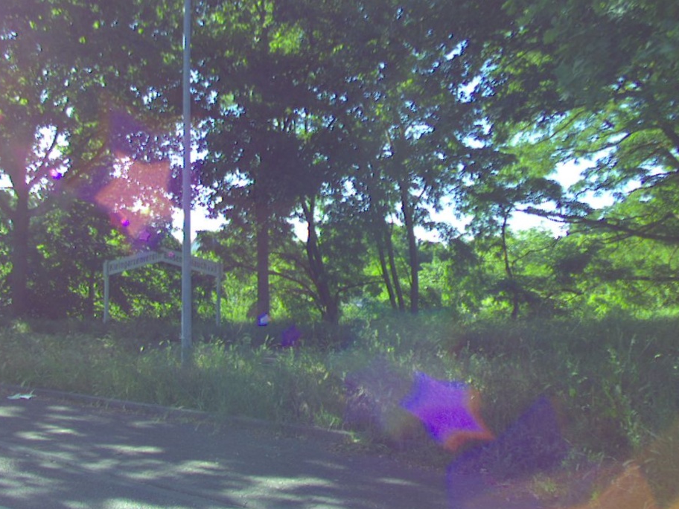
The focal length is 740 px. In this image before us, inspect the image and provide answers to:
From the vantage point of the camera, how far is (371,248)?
1966cm

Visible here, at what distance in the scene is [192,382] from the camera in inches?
344

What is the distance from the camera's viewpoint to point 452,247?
2066cm

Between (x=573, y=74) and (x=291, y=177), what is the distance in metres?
9.42

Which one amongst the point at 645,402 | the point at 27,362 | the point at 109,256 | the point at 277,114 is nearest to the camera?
the point at 645,402

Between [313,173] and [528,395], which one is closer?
[528,395]

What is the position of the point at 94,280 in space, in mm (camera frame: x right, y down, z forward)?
(-9508, 967, 27799)

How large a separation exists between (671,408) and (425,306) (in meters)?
22.1

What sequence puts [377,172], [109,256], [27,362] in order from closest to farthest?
[27,362] < [377,172] < [109,256]

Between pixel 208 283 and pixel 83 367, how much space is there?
15329 millimetres

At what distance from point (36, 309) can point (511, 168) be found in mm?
16747

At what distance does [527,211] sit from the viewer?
2153 cm

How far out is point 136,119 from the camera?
37.5ft

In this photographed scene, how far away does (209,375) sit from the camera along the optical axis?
8.69 meters

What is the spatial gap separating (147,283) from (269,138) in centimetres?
1393

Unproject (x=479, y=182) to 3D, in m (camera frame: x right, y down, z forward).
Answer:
(4.52, -2.33, 26.35)

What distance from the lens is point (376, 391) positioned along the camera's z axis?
814cm

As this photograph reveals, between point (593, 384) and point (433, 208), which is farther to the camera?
point (433, 208)

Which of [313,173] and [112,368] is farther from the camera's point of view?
[313,173]

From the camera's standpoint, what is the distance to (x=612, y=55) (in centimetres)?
478

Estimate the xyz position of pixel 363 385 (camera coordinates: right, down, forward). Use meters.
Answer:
(0.24, 1.40, 8.31)

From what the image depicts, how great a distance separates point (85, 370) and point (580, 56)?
8.18 meters

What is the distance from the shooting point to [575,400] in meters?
6.64
